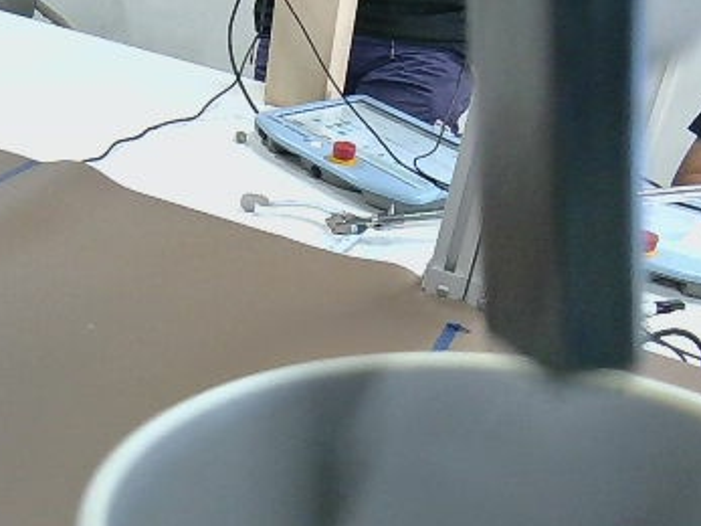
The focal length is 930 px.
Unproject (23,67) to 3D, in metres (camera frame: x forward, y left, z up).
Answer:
(1.355, 0.468, 0.278)

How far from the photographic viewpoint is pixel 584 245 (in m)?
0.14

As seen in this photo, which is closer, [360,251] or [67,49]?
[360,251]

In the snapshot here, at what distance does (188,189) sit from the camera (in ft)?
3.54

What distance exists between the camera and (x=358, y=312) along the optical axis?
2.231 feet

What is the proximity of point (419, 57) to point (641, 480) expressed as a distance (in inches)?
58.51

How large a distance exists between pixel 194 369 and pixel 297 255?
0.599ft

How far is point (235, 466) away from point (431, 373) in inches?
1.27

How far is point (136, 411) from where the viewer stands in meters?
0.54

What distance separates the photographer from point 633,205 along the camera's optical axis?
0.458 feet

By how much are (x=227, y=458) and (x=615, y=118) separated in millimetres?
73

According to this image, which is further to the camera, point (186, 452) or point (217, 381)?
point (217, 381)

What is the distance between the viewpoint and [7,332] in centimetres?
58.6

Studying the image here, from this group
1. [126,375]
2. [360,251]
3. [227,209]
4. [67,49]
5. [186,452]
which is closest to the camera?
[186,452]

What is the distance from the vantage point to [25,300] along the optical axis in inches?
24.51

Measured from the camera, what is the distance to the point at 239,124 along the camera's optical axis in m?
1.29

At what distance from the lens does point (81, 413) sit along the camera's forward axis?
0.53m

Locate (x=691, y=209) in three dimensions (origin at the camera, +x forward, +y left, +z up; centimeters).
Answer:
(117.4, -42.0, 6.5)

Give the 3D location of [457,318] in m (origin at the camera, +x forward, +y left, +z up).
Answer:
(0.687, -0.079, -0.041)

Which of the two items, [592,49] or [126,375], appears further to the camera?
[126,375]

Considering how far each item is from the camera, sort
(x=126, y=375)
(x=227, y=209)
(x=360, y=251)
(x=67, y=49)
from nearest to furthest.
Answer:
1. (x=126, y=375)
2. (x=360, y=251)
3. (x=227, y=209)
4. (x=67, y=49)

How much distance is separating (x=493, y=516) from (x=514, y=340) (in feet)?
0.10

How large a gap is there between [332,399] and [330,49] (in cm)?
123.0
